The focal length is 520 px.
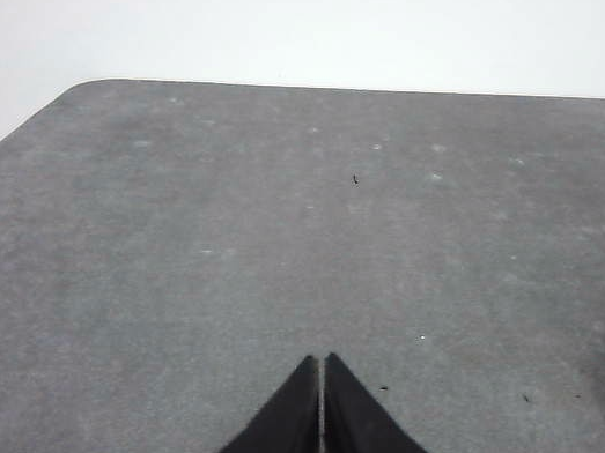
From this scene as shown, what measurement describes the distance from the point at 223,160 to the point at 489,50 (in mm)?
402

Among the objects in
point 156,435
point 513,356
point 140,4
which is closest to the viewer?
point 156,435

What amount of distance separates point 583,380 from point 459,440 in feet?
0.28

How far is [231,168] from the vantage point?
19.24 inches

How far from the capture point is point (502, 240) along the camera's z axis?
39.3 centimetres

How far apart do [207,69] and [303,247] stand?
1.325 ft

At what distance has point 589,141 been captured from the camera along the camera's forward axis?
0.57 m

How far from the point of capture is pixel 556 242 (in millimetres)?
393

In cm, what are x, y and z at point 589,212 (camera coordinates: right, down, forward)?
(24.1, -1.2, 43.5)

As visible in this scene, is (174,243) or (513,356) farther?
(174,243)

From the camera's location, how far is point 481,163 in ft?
1.70

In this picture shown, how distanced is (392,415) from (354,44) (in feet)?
1.76

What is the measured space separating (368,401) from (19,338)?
0.857ft

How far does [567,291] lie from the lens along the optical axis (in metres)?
0.34

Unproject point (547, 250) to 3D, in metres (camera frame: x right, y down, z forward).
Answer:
(0.182, 0.018, 0.383)

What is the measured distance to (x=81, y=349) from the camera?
28.8cm

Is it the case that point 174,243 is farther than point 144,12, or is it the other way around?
point 144,12

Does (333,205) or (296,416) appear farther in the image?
(333,205)

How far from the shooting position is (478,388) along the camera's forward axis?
10.54 inches

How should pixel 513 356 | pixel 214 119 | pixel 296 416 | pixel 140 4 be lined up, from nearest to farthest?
pixel 296 416, pixel 513 356, pixel 214 119, pixel 140 4

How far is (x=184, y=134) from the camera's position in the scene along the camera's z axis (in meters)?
0.56

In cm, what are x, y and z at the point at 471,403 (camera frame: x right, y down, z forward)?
(8.5, 9.0, 25.9)

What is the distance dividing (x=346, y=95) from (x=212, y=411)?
0.52 m
